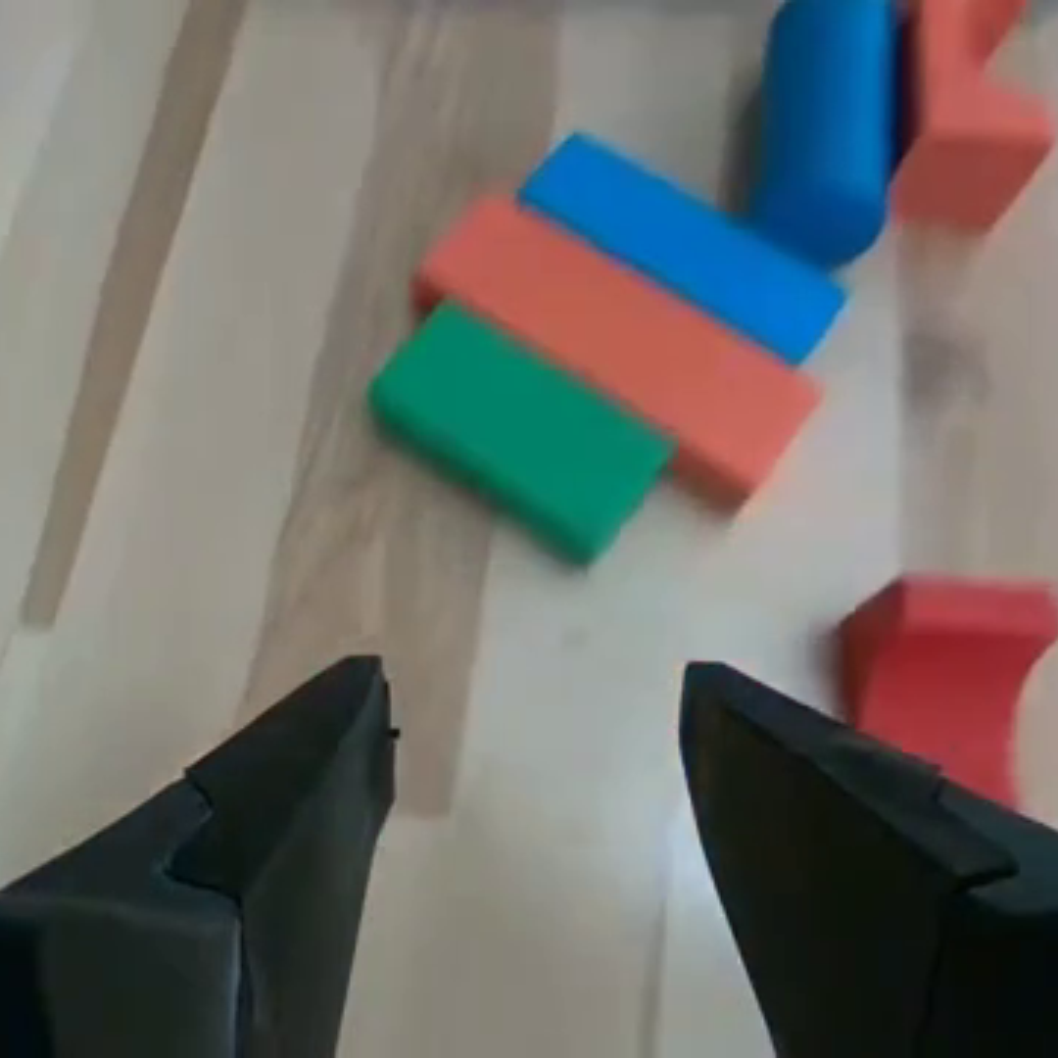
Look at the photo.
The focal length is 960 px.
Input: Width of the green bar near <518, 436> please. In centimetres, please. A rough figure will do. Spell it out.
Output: three centimetres
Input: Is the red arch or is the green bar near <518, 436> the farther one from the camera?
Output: the green bar
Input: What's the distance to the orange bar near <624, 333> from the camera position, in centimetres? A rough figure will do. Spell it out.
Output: twenty-one centimetres
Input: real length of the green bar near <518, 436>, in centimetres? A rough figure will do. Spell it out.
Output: six centimetres
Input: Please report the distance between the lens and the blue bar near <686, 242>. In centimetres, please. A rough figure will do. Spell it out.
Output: twenty-one centimetres
